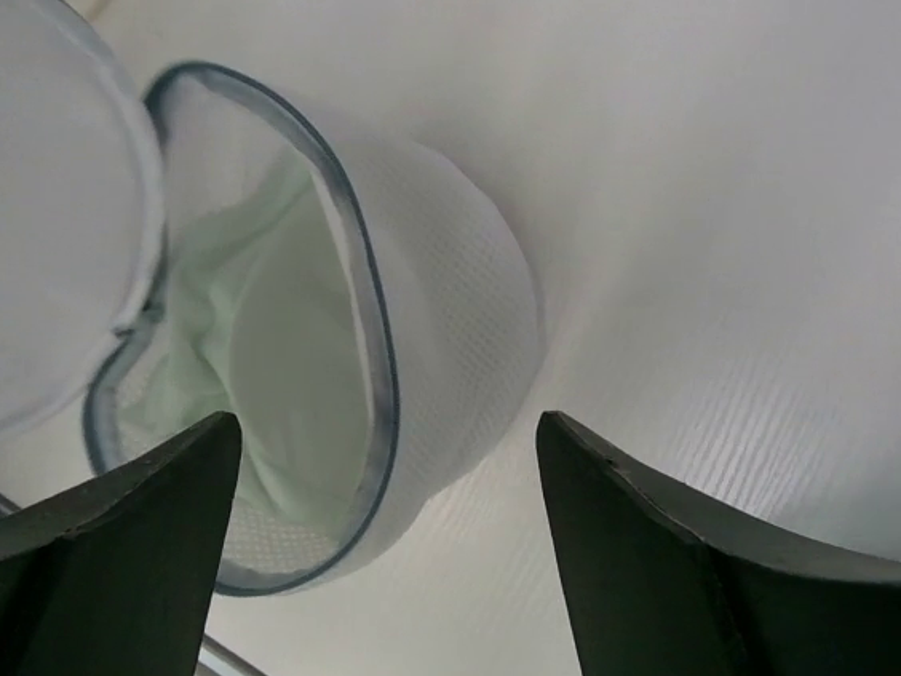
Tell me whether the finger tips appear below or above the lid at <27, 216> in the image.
below
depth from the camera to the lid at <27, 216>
about 184 mm
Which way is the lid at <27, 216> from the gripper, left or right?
left
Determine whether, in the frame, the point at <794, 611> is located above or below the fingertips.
below
